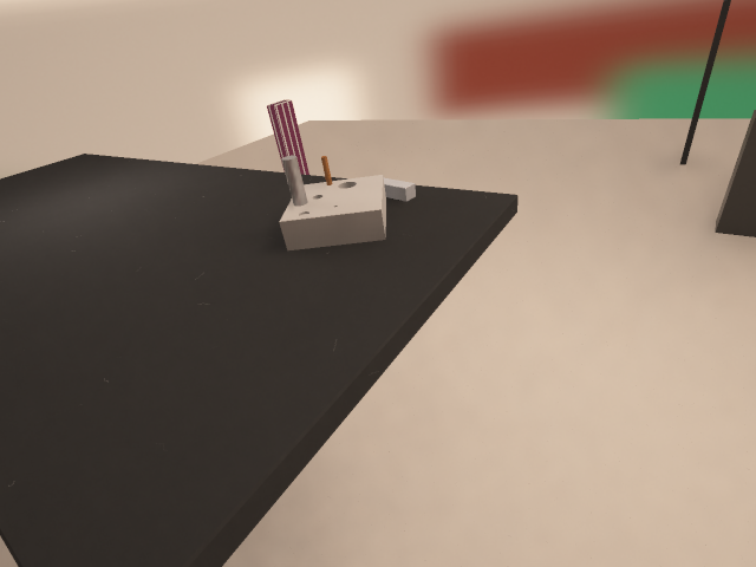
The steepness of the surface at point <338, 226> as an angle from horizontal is 90 degrees.
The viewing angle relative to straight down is 57 degrees.
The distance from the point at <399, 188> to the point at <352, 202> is 11.3cm.
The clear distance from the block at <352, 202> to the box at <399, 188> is 1.0cm.
